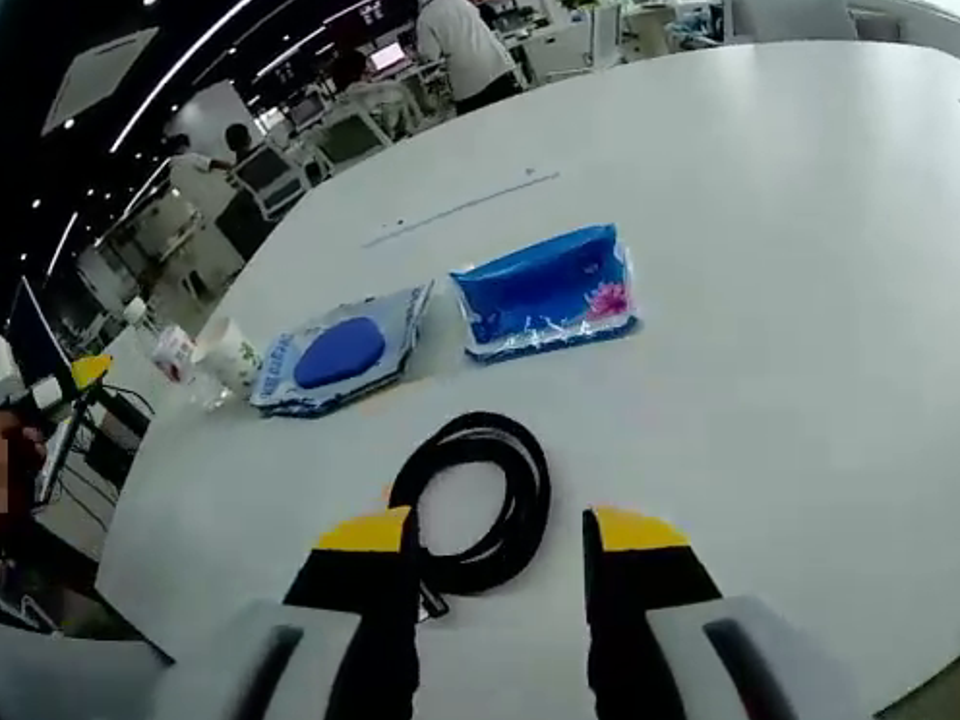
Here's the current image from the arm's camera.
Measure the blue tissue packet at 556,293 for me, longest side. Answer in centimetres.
It's 12.9 centimetres long.

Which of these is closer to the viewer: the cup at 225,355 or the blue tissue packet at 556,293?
The blue tissue packet is nearer.

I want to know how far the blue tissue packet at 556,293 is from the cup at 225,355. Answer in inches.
~13.6 inches

